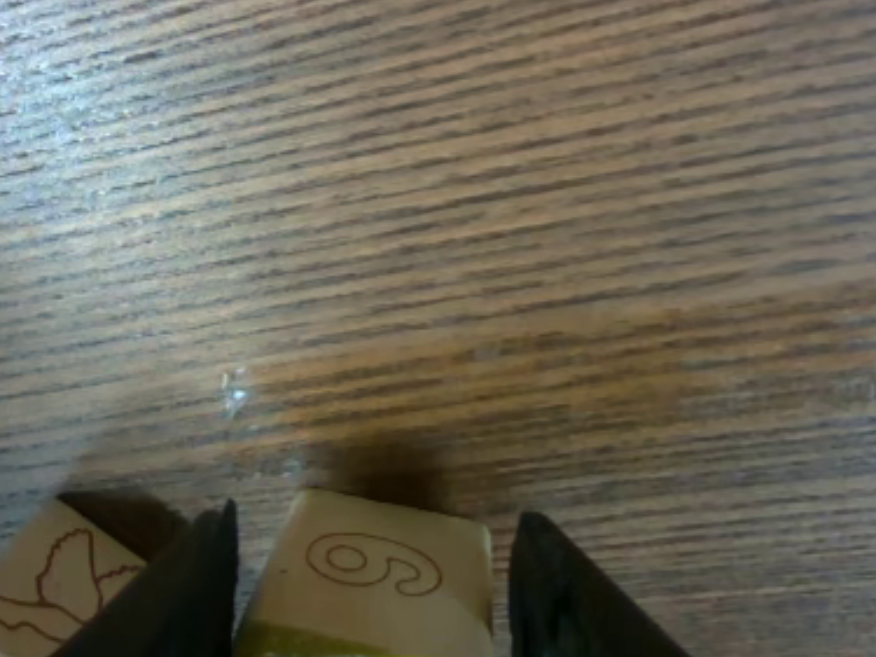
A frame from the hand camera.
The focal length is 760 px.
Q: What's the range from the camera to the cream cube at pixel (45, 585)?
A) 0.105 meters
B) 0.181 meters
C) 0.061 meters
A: A
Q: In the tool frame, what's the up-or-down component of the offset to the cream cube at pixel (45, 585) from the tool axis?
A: down by 0.013 meters
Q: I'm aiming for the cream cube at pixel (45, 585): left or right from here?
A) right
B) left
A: B
